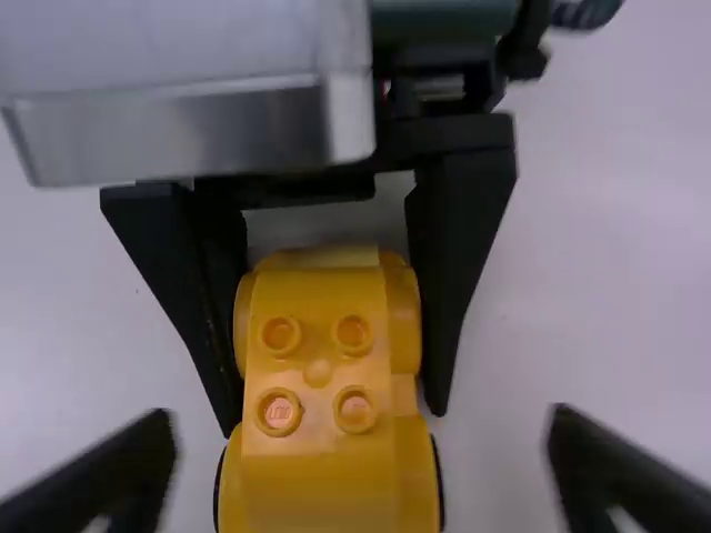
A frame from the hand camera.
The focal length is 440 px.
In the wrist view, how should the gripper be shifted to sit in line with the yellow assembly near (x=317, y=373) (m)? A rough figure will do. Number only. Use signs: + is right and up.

[-0.01, 0.01]

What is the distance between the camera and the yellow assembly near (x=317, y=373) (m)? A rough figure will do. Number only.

0.10

